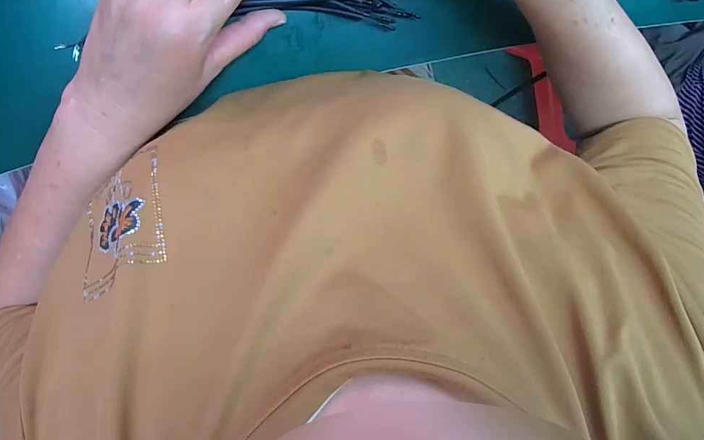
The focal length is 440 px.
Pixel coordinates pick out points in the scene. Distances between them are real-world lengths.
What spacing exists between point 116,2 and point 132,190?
10.7 cm

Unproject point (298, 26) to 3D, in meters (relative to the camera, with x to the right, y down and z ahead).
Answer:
(-0.035, -0.133, 0.282)

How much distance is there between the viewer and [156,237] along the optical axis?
0.197 metres

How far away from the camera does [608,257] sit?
18.8cm

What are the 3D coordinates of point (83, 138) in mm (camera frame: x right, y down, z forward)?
(-162, -46, 228)

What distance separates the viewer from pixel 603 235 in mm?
199

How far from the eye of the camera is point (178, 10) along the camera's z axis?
0.202 m

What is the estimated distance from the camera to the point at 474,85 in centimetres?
118.2

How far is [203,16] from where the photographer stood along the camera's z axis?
207 millimetres

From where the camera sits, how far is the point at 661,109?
0.268m

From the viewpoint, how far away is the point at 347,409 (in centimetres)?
15.3

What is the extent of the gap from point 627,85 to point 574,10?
0.253 ft

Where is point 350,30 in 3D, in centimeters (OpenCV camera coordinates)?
(0.1, -13.4, 29.4)

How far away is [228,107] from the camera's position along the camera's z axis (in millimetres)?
256

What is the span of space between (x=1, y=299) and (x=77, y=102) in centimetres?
17.4
